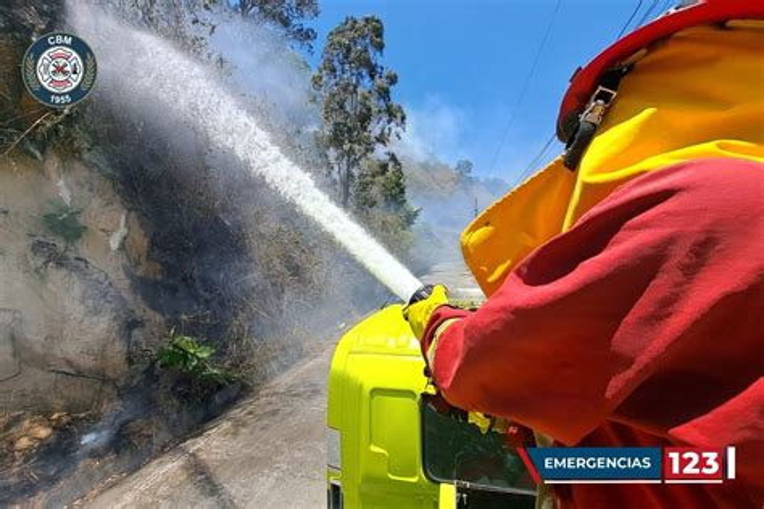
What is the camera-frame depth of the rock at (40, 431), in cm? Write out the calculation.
Edges: (28, 429), (51, 435)
Actual span across the view ≈ 18.5 cm
Span in the image = √((51 − 28)² + (435 − 429)²) = 24 px
Focal length ≈ 570 px
Depth = focal length × actual span / span in the image = 570 × 18.5 / 24 = 439.4 cm
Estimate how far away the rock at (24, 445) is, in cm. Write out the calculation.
Edges: (13, 449), (36, 440)
Actual span across the view ≈ 18.5 cm
Span in the image = √((36 − 13)² + (449 − 440)²) = 25 px
Depth = focal length × actual span / span in the image = 570 × 18.5 / 25 = 421.8 cm
